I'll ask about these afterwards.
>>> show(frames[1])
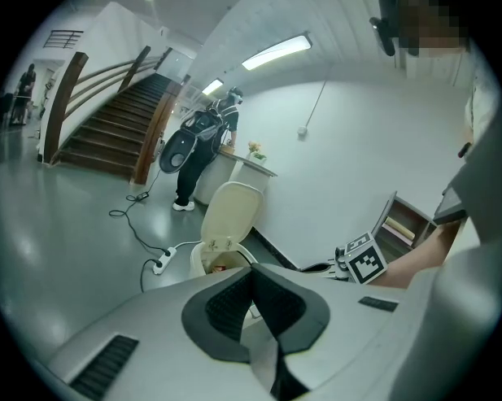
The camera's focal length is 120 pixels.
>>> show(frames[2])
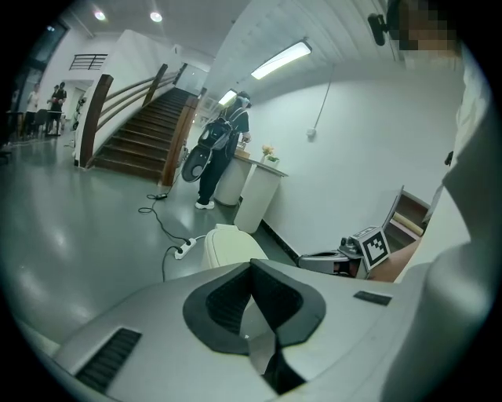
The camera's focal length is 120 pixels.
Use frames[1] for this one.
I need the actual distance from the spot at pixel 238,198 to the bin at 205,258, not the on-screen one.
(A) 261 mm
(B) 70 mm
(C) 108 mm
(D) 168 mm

A

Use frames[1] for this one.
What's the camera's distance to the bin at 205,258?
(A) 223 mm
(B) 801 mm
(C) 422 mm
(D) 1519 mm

C

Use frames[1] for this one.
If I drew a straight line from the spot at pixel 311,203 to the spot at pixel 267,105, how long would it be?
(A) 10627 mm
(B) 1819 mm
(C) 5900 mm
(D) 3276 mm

B

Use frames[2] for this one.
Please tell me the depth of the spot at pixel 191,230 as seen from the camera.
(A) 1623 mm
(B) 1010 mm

B

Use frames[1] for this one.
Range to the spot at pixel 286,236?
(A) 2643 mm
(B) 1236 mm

B

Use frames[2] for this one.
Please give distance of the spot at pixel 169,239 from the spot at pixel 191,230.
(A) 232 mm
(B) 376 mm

A

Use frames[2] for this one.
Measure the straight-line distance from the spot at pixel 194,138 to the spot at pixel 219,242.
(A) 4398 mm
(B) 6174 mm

B

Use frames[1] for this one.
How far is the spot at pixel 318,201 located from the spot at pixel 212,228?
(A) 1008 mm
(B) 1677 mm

A

